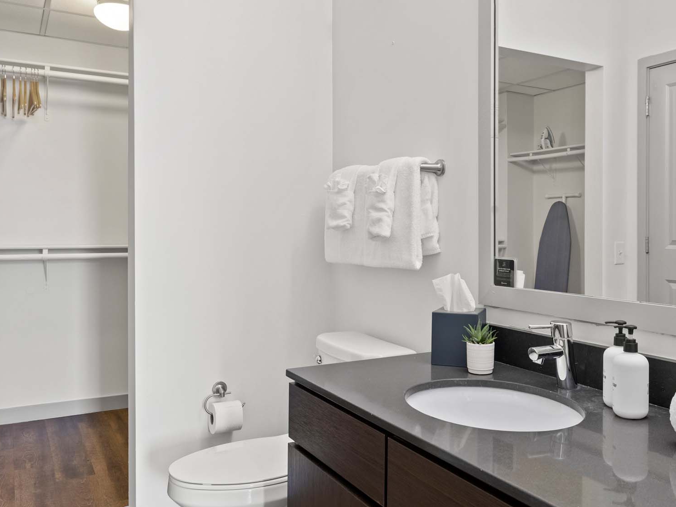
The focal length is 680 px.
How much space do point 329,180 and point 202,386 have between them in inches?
34.3

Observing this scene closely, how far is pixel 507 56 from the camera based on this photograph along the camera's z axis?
1.73 meters

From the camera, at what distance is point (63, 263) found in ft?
13.6

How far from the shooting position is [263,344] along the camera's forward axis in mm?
2638

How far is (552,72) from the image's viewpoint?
1.60 meters

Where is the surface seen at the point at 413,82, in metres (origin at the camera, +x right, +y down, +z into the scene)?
(0.25, -0.56, 2.16)

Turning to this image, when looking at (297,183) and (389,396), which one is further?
(297,183)

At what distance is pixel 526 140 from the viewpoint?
1696 millimetres

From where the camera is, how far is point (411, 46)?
2157 millimetres

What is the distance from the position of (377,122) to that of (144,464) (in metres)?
1.43

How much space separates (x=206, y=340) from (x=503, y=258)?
121 cm

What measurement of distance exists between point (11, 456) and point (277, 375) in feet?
5.33

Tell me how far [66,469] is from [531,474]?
2800 mm

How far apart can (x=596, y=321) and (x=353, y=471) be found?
62cm

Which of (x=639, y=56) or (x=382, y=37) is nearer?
(x=639, y=56)

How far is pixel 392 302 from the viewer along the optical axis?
7.60 feet

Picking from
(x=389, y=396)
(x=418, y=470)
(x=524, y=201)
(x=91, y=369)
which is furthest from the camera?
(x=91, y=369)

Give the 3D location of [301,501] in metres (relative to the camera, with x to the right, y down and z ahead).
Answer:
(-0.08, 0.59, 1.70)

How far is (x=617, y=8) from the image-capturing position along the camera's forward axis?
4.60 feet

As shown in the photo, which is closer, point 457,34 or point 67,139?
point 457,34

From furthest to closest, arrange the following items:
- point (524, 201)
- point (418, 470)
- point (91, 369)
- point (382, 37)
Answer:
1. point (91, 369)
2. point (382, 37)
3. point (524, 201)
4. point (418, 470)

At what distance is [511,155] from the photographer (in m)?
1.75

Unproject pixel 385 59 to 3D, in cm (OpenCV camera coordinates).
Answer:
(17, -68, 231)
